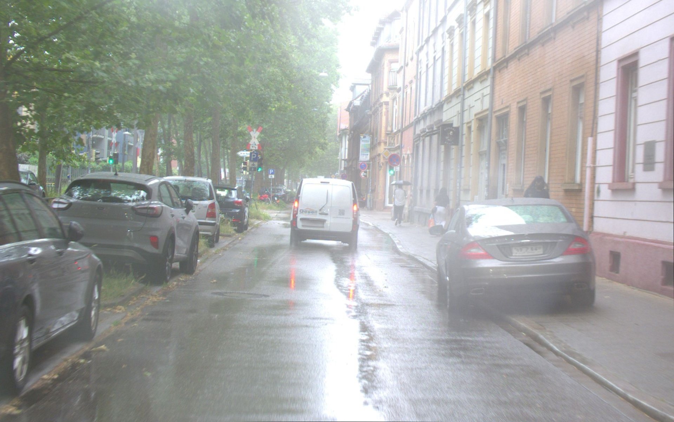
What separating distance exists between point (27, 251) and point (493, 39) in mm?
28645

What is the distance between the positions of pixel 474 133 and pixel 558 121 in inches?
492

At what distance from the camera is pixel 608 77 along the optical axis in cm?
2050

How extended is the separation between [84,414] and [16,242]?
49.0 inches

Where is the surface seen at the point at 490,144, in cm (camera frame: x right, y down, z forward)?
(464, -184, 3576)

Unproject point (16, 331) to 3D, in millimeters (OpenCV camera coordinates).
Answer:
(-1994, 775, 7544)

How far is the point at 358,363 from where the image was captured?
10.5 meters

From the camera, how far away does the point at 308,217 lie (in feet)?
99.0

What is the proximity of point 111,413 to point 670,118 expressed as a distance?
1110cm

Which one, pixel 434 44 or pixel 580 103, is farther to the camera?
pixel 434 44

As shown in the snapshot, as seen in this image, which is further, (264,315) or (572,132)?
(572,132)

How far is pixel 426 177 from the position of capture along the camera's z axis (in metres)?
56.1

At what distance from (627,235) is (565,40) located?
21.7ft

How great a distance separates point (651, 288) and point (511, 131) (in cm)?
1522

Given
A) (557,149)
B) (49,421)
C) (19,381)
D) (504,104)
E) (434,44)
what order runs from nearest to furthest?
(49,421) < (19,381) < (557,149) < (504,104) < (434,44)

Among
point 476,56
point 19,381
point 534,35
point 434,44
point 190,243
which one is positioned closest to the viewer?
point 19,381

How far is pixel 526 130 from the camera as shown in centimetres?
2863

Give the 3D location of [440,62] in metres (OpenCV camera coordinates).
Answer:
(4.45, -6.07, 50.86)

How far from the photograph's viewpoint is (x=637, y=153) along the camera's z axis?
1904 cm

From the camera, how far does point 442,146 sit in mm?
47830

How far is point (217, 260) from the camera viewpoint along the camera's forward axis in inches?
902

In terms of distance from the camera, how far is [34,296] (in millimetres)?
7459

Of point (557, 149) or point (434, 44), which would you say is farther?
point (434, 44)
